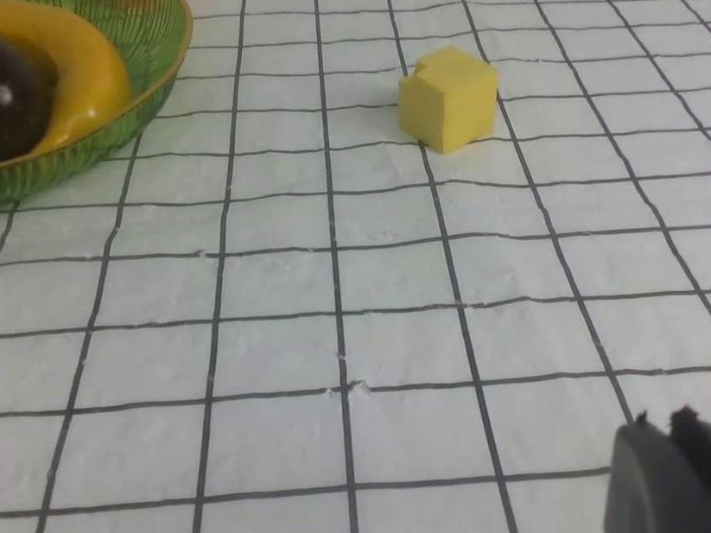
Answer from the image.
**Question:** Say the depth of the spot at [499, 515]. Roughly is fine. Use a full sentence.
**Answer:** The z-distance from the camera to the spot at [499, 515] is 23 centimeters.

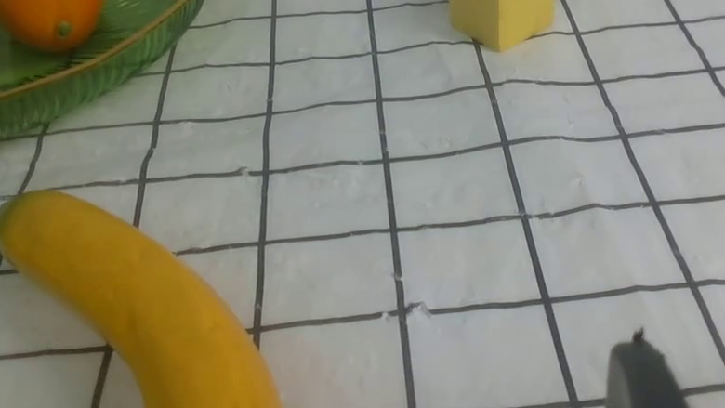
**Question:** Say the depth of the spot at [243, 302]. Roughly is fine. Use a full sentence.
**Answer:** The z-distance from the camera to the spot at [243, 302] is 29 centimeters.

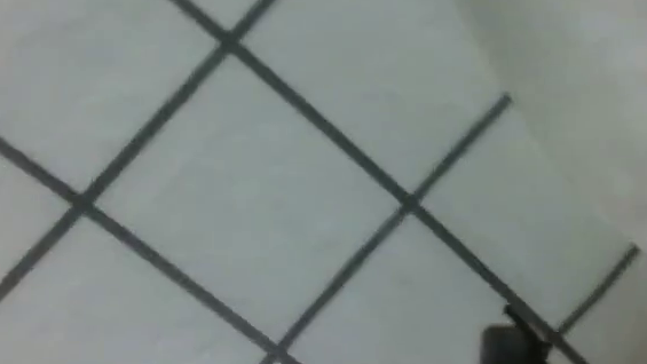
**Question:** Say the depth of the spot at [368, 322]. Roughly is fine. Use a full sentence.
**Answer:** The z-distance from the camera to the spot at [368, 322] is 21 centimeters.

